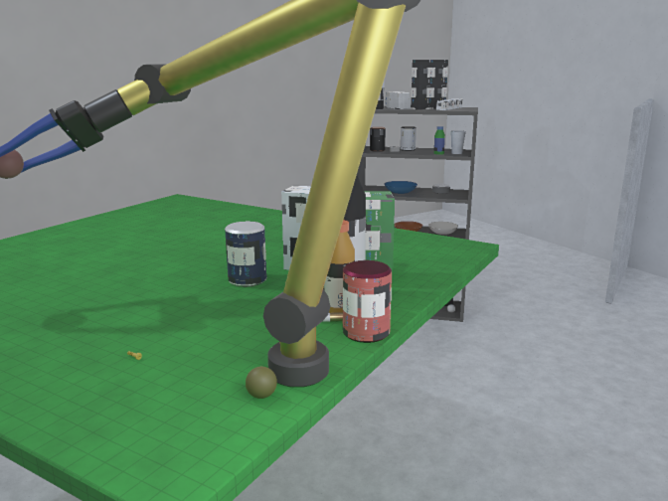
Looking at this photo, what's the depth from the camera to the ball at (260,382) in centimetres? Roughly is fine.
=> Approximately 74 centimeters.
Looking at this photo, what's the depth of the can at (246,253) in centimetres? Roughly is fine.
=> Approximately 110 centimeters.
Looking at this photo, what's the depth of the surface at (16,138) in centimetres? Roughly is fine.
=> Approximately 93 centimeters.
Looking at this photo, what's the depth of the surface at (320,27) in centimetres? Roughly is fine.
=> Approximately 69 centimeters.
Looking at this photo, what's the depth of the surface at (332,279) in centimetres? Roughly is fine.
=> Approximately 98 centimeters.
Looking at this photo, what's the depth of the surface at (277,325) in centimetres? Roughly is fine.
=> Approximately 77 centimeters.
